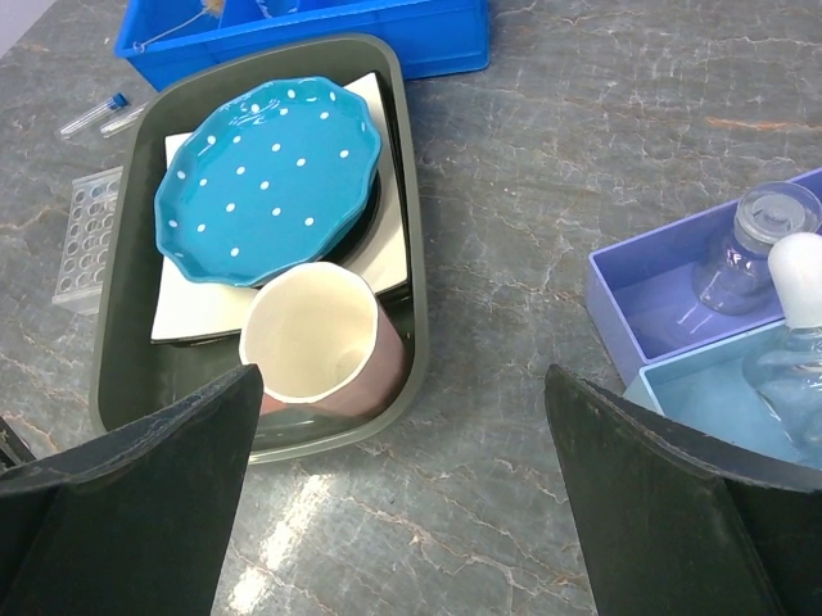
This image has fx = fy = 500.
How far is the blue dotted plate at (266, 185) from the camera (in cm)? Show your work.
True size ≈ 19.1 cm
Edges: (181, 272), (356, 96)
Size in pixels = √((356 − 181)² + (272 − 96)²) = 248 px
Distance = focal length × true size ÷ size in pixels = 500 × 19.1 ÷ 248 = 38.5 cm
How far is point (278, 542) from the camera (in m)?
0.356
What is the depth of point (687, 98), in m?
0.401
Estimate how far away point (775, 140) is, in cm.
37.2
